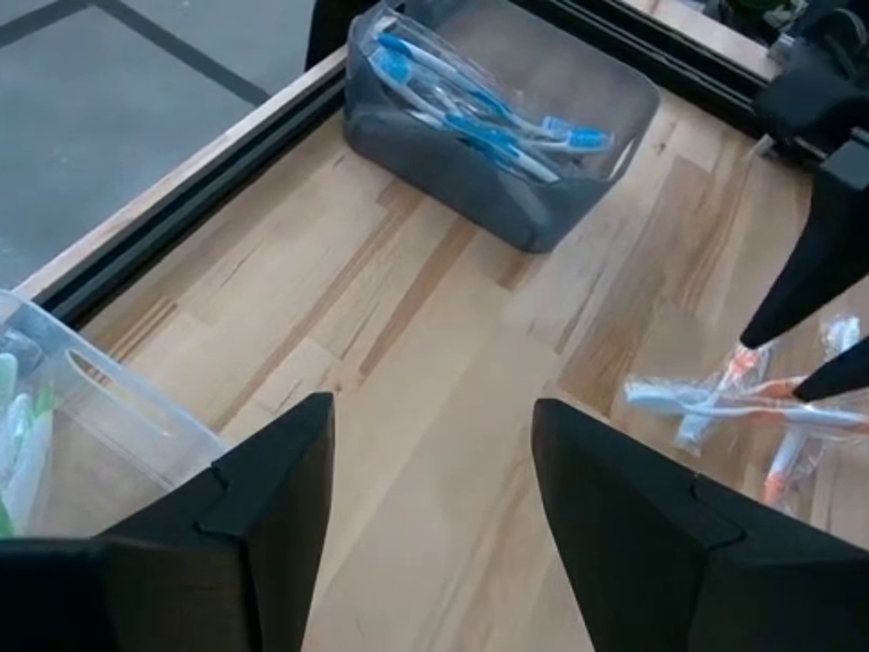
[INFO] the grey bin at column 572, row 82 left-right offset from the fingertips (metres): 0.129 to the right
[INFO] forward distance from fingertips along the tool axis to the grey bin at column 572, row 82 (metres): 0.381
[INFO] up-down alignment to the grey bin at column 572, row 82, tool frame (metres): 0.081 up
